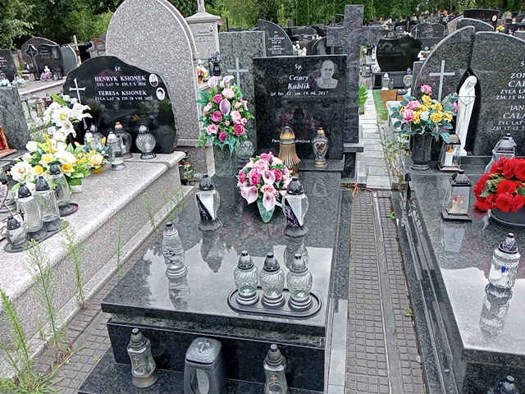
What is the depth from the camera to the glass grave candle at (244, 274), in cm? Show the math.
Edge pixels: (244, 250), (247, 306)
Real span across the line of sight ≈ 23.7 cm
Span in pixels = sqrt((247 - 244)^2 + (306 - 250)^2) = 56 px
Focal length ≈ 420 px
Distance from the camera = focal length * real span / span in pixels = 420 * 23.7 / 56 = 177.8 cm
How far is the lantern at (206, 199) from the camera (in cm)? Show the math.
Edge pixels: (204, 175), (212, 230)
Real span across the line of sight ≈ 29.0 cm
Span in pixels = sqrt((212 - 204)^2 + (230 - 175)^2) = 56 px
Distance from the camera = focal length * real span / span in pixels = 420 * 29.0 / 56 = 217.5 cm
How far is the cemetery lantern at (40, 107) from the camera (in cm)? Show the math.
Edge pixels: (39, 97), (39, 117)
Real span across the line of sight ≈ 29.3 cm
Span in pixels = 117 - 97 = 20 px
Distance from the camera = focal length * real span / span in pixels = 420 * 29.3 / 20 = 615.3 cm
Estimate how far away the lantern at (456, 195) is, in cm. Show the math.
Edge pixels: (459, 170), (458, 220)
Real span across the line of sight ≈ 30.0 cm
Span in pixels = sqrt((459 - 458)^2 + (220 - 170)^2) = 50 px
Distance from the camera = focal length * real span / span in pixels = 420 * 30.0 / 50 = 252.0 cm
